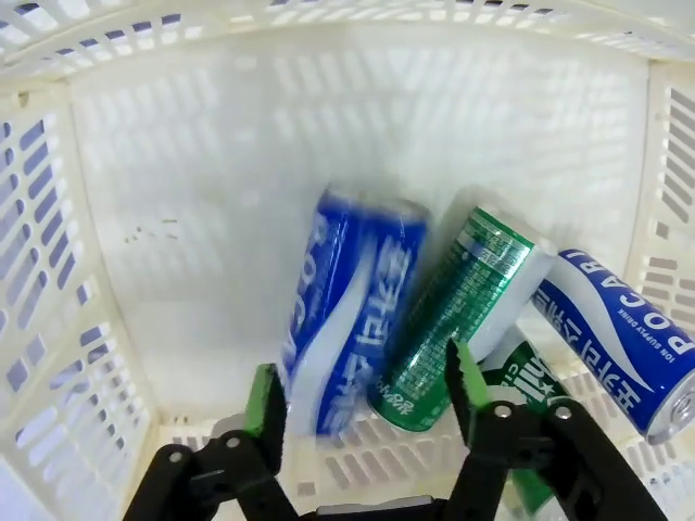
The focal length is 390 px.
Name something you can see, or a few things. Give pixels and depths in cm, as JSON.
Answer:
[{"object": "green can", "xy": [456, 319], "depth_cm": 19.4}, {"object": "blurred blue can", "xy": [348, 309], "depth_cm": 17.4}]

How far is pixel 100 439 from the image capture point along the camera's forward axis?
173 mm

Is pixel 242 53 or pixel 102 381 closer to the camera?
pixel 242 53

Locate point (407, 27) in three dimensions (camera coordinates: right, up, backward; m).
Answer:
(0.030, 0.120, -0.171)

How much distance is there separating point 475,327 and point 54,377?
0.210 m

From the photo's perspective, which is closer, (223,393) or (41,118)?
(41,118)

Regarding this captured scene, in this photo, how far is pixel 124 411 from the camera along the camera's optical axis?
20.9 cm

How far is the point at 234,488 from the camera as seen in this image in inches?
3.30

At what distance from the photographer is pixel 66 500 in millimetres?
125

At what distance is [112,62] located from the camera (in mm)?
158

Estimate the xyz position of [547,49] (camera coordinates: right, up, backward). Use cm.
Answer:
(11.3, 12.4, -18.0)

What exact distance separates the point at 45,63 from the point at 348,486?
258mm

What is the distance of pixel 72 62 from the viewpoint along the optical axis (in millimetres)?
127

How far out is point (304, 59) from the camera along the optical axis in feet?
0.571

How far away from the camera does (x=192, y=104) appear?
177 mm

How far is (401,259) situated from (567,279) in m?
0.112

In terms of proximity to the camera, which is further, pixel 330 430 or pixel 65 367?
pixel 330 430

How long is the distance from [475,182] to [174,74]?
17.2cm
